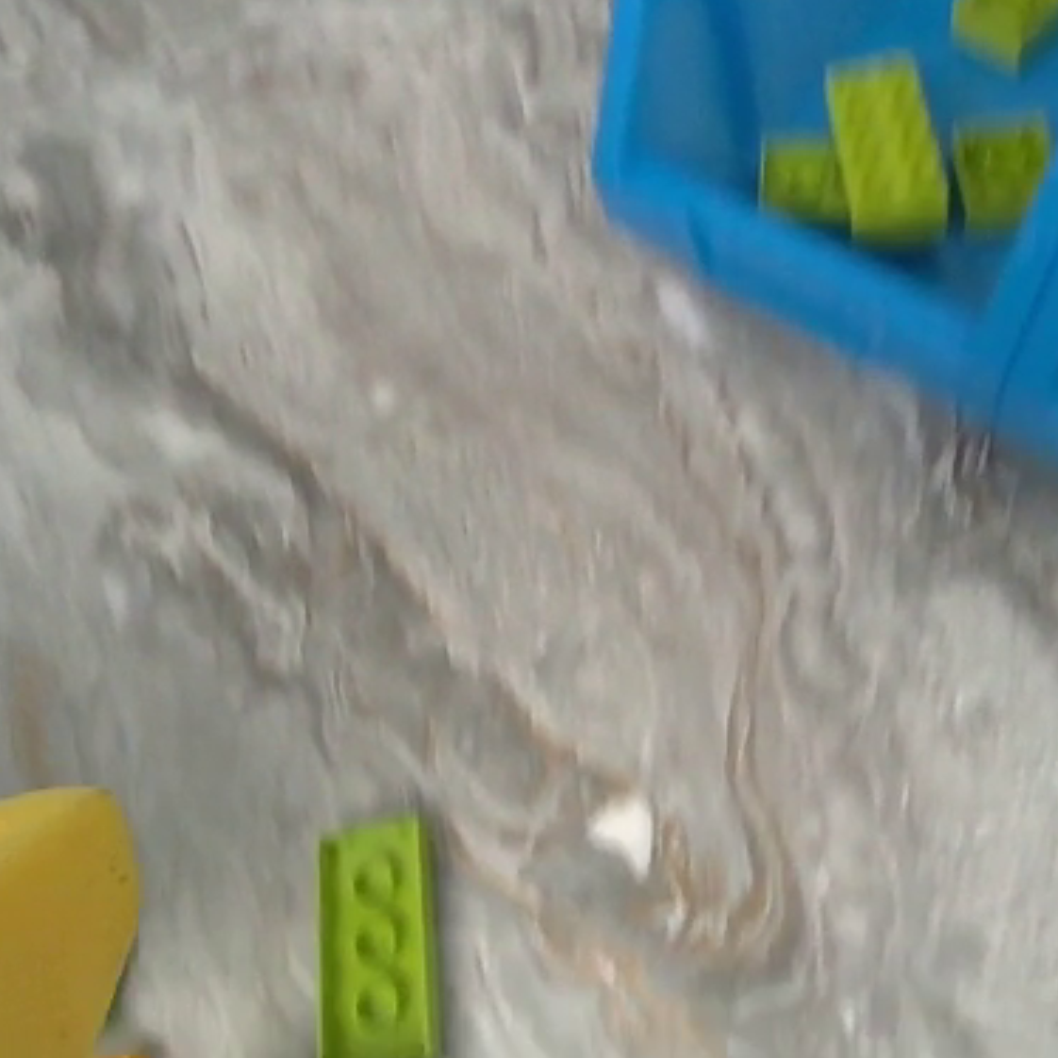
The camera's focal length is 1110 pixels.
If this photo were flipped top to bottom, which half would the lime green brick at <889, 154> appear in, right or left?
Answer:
right
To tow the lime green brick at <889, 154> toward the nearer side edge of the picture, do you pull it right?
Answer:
yes
